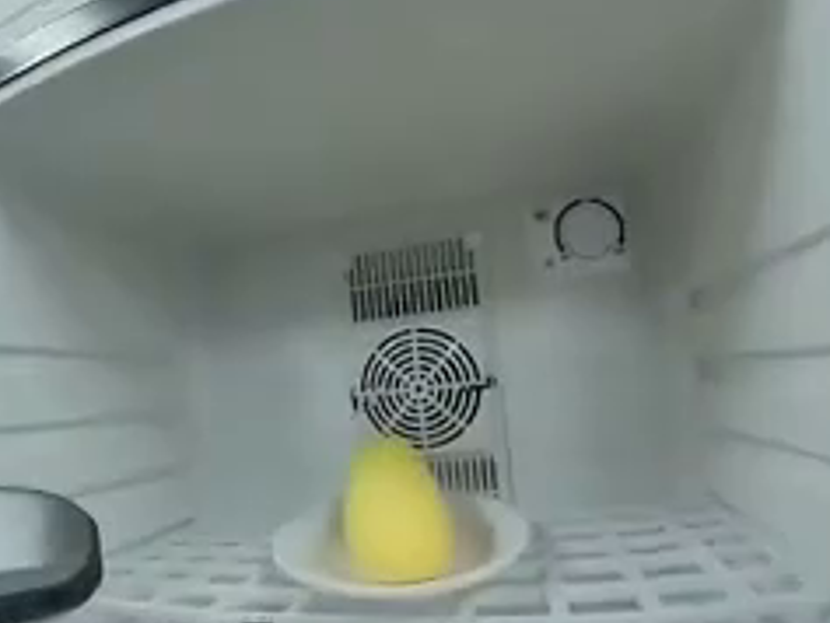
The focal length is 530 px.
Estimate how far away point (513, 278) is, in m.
0.34
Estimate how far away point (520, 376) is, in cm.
33.5
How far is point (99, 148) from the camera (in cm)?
24.8
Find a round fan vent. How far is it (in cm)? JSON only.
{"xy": [422, 393], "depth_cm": 34.7}
